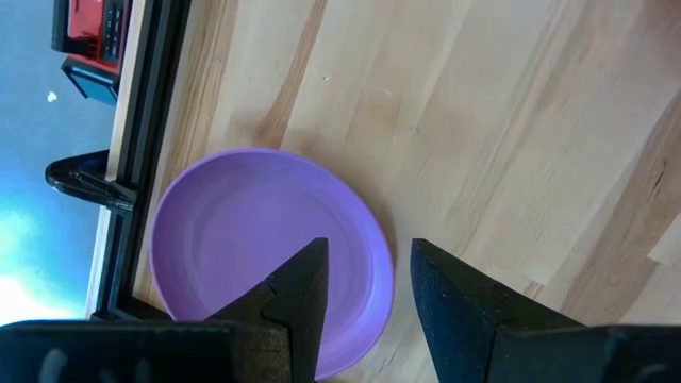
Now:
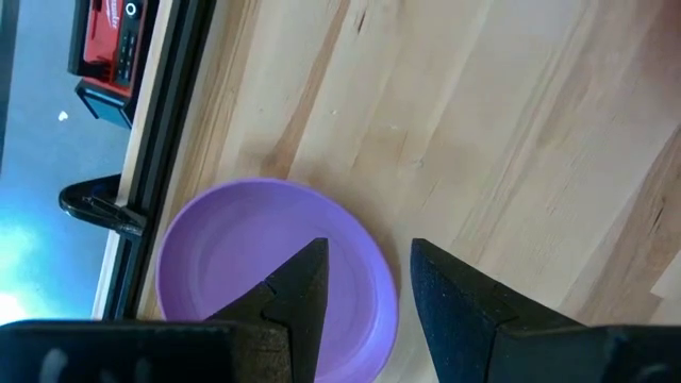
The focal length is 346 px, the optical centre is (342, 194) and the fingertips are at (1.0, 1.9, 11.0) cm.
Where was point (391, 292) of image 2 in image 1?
[387, 265]
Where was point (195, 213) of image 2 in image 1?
[186, 185]
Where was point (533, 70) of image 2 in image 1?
[533, 29]
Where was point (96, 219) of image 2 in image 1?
[85, 195]
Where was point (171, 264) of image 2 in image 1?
[165, 239]
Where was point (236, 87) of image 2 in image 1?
[224, 56]
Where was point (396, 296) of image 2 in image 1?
[392, 269]
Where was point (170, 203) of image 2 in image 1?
[161, 177]
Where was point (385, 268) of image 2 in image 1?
[382, 241]
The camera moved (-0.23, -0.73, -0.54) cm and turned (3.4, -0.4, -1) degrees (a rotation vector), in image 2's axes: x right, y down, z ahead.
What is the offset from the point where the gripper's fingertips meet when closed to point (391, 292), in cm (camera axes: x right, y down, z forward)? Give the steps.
Same point in image 1: (387, 265)
Lens distortion: small
With the camera's turn undone = (387, 265) rotated by (-3.4, 0.4, 1) degrees = (389, 288)
Parallax in y = 288 - 292 = -4 px, too small to triangulate
Estimated depth ≈ 25.1 cm
Right of the camera = (x - centre x) · depth / focal length = (391 - 342) · 25.1 / 346 = 3.6 cm
Down from the camera = (y - centre y) · depth / focal length = (292 - 194) · 25.1 / 346 = 7.1 cm
From the fingertips = (right, down, depth) - fingertips = (3.6, 7.1, 25.1) - (1.0, 1.9, 11.0) = (2.6, 5.2, 14.1) cm
Would the fingertips close on that exact spot? no
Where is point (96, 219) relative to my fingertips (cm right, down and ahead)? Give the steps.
Same point in image 1: (85, 195)
Lens distortion: small
With the camera's turn undone = (85, 195) rotated by (-3.4, 0.4, 1) degrees = (88, 211)
Parallax in x = 88 - 96 = -8 px, too small to triangulate
Estimated depth ≈ 27.0 cm
Right of the camera ≈ -19.5 cm
Down from the camera ≈ 2.0 cm
From the fingertips = (right, down, depth) - fingertips = (-19.5, 2.0, 27.0) - (1.0, 1.9, 11.0) = (-20.5, 0.1, 16.0) cm
Would the fingertips close on that exact spot? no
